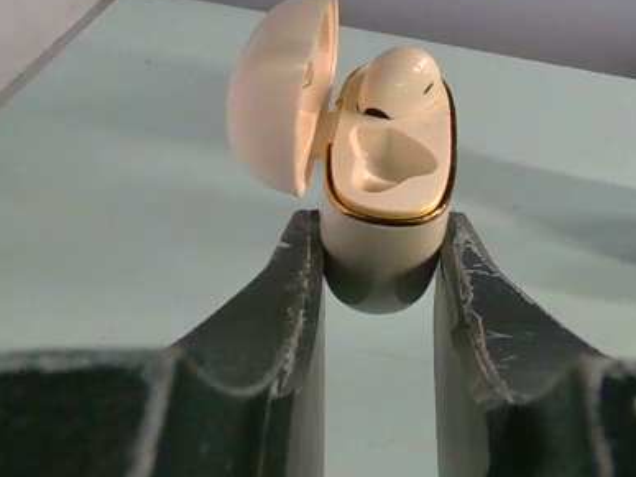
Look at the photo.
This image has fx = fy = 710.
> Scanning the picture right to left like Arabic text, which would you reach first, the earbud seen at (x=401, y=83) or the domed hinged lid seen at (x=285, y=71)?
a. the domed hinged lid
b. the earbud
b.
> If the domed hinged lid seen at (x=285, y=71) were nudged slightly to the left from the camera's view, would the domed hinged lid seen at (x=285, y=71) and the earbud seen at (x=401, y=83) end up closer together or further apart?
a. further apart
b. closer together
a.
